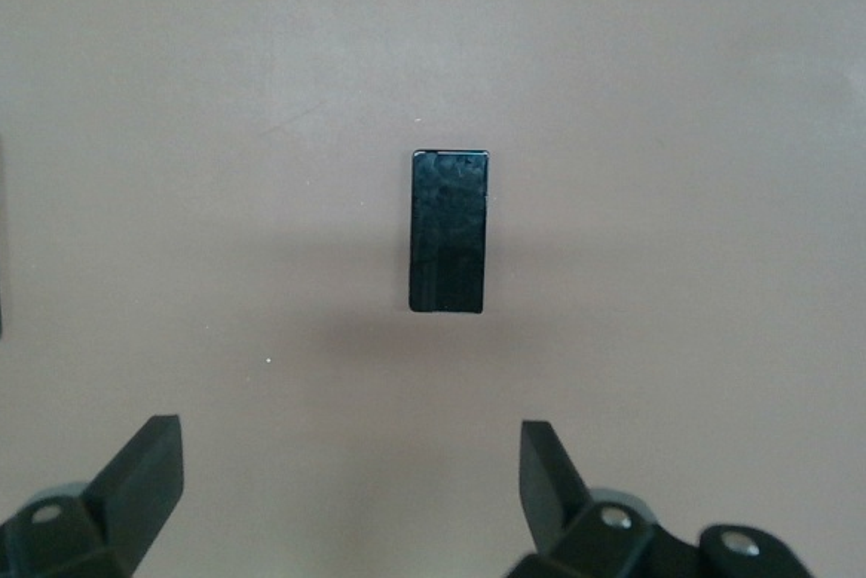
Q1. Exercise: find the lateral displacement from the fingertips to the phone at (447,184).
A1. Best guess: 65mm right.

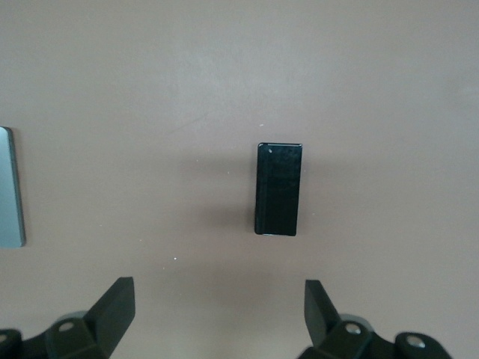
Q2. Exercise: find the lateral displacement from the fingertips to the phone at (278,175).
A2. Best guess: 75mm right.

